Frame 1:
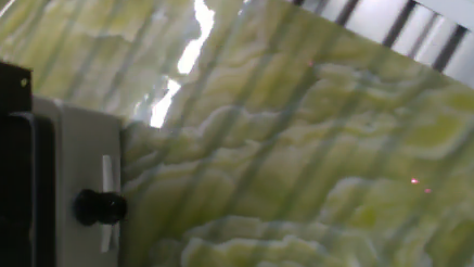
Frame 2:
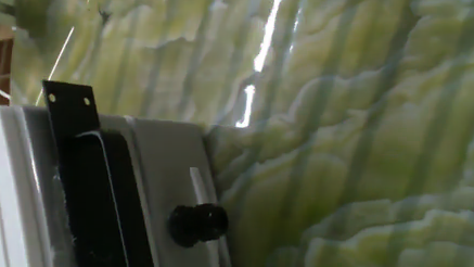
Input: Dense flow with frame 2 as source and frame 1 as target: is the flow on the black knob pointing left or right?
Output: left
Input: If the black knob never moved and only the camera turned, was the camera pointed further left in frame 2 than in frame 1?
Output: yes
